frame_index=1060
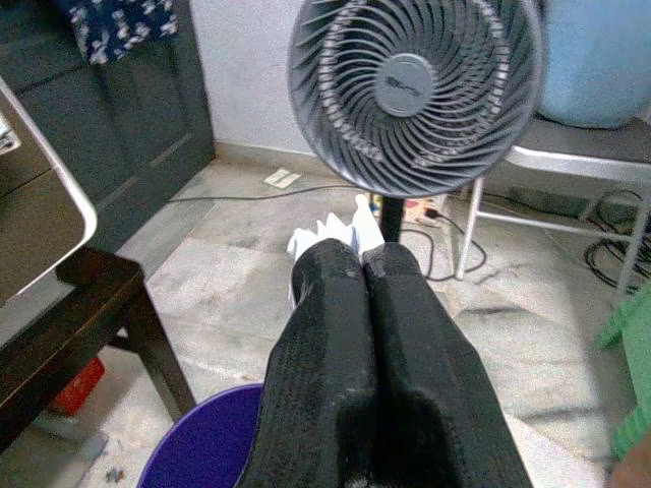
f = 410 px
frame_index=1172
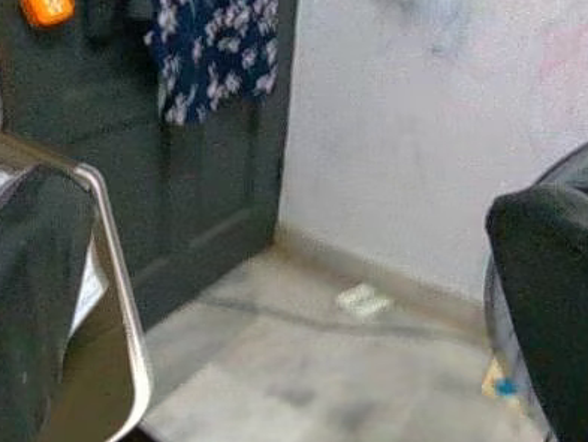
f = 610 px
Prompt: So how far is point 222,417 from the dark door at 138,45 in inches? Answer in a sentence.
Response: It comes to 26.7 inches.

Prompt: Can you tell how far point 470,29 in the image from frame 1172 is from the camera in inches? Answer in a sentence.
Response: It's roughly 48.2 inches from the lens.

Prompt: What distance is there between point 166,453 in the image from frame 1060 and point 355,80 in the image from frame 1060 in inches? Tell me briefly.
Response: Roughly 19.8 inches in a straight line.

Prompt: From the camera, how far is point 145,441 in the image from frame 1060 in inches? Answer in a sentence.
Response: That's 31.8 inches.

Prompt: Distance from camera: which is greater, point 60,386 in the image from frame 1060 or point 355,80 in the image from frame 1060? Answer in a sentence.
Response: Point 60,386 in the image from frame 1060 is deeper.

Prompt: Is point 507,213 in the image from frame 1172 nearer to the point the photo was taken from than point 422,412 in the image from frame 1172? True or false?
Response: True

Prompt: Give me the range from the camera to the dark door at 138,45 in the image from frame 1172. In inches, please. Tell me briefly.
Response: 39.8 inches or so.

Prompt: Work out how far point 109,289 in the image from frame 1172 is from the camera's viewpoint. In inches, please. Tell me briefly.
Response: Somewhere near 17.5 inches.

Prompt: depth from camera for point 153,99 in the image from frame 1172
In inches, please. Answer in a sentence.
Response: That's 42.7 inches.

